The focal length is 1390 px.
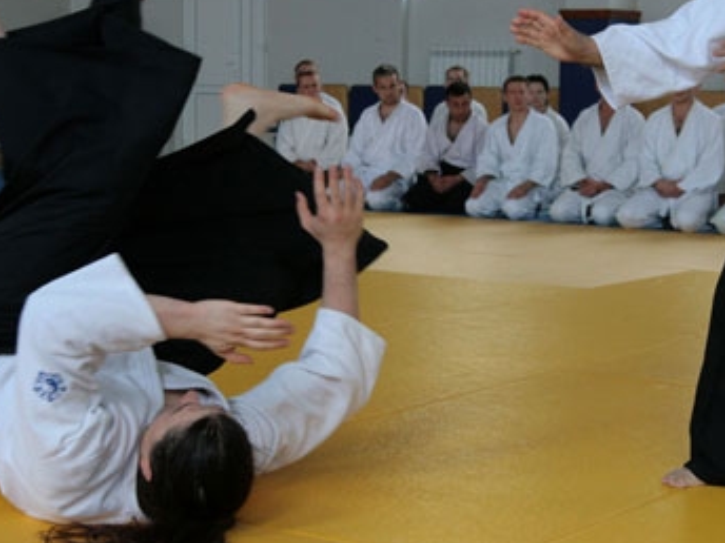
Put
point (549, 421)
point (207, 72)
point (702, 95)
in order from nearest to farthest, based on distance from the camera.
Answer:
point (549, 421)
point (702, 95)
point (207, 72)

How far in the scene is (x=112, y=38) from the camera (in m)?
3.16

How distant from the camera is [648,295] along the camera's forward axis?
6195mm

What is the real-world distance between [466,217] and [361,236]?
7.71 metres

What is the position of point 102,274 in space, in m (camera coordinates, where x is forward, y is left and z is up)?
(2.48, 0.45, 0.00)

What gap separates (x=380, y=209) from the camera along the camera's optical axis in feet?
37.4

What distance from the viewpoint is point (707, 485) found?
3.13 metres

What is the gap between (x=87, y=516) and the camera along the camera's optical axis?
2730 millimetres

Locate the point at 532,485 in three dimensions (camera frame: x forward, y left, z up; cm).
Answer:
(314, -38, -48)

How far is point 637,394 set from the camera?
4.11m

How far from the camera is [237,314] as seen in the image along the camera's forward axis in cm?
235

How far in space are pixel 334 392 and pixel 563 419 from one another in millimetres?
987

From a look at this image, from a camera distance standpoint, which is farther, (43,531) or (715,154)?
(715,154)

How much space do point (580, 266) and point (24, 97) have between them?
4910 mm

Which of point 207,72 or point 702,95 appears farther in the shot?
point 207,72

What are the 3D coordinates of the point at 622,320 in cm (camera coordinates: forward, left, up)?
(551, -104, -20)

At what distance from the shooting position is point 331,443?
353 cm

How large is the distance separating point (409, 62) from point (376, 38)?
45 cm

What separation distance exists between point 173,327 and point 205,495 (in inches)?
12.9

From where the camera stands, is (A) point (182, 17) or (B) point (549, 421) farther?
(A) point (182, 17)

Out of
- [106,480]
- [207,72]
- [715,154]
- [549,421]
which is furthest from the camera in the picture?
[207,72]

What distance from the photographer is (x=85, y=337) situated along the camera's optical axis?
8.05 ft

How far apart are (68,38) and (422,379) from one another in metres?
1.65
